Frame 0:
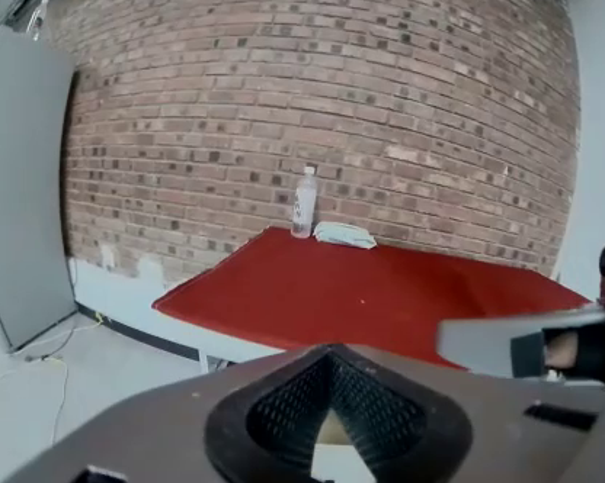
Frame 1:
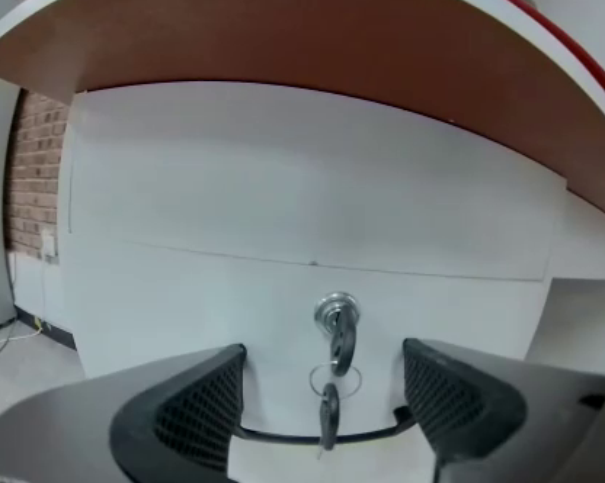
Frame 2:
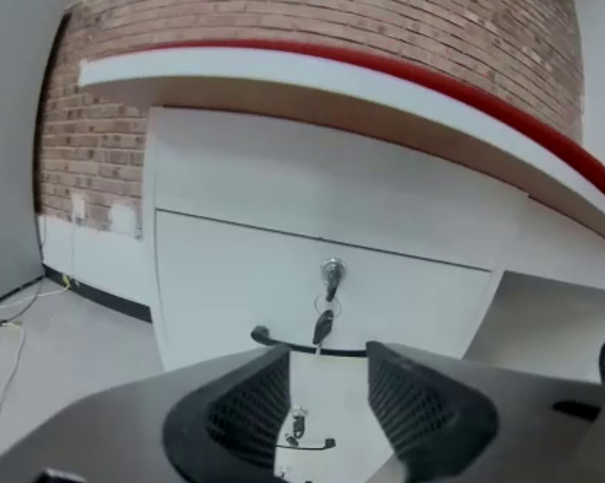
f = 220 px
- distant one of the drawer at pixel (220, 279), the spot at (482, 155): The drawer at pixel (220, 279).
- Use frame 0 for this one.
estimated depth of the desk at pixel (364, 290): 38.1 cm.
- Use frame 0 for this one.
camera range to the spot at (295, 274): 41.3 cm.
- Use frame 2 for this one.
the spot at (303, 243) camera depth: 16.3 cm.
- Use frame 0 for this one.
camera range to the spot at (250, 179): 80.5 cm.
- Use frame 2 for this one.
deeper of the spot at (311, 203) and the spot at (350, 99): The spot at (311, 203).
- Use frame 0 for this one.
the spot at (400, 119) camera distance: 69.0 cm.
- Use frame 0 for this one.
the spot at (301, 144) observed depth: 75.3 cm.
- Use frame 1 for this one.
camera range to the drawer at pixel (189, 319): 10.1 cm.
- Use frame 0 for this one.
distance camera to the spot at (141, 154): 82.7 cm.
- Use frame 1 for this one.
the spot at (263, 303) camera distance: 9.9 cm.
